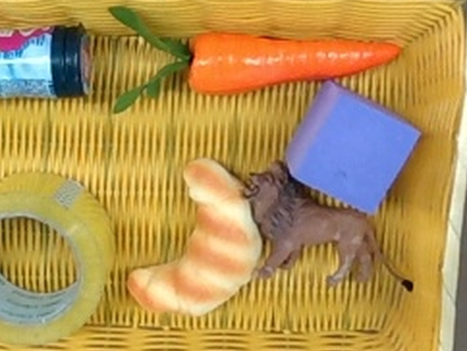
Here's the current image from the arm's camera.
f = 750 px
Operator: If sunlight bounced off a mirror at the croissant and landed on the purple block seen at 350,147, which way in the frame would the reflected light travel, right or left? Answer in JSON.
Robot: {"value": "right"}
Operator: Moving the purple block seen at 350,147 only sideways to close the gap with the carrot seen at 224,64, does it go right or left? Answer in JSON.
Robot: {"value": "left"}
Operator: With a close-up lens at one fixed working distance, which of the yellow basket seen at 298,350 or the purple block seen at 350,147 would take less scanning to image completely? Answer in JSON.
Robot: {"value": "the purple block"}
